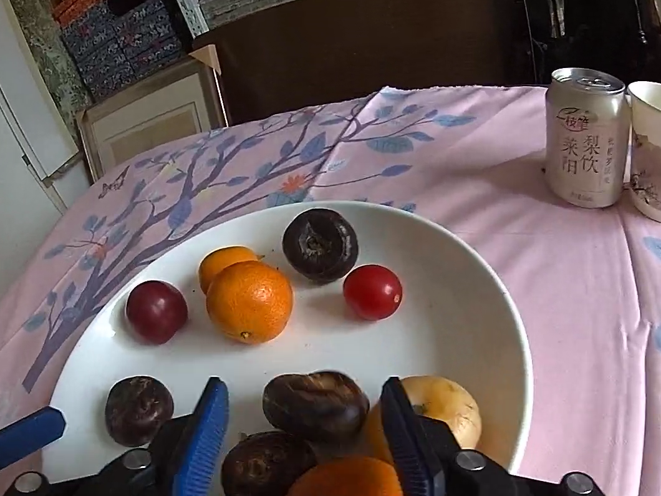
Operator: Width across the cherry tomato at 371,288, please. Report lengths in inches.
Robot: The cherry tomato at 371,288: about 1.2 inches.
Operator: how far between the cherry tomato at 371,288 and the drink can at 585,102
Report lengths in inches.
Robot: That's roughly 7.2 inches.
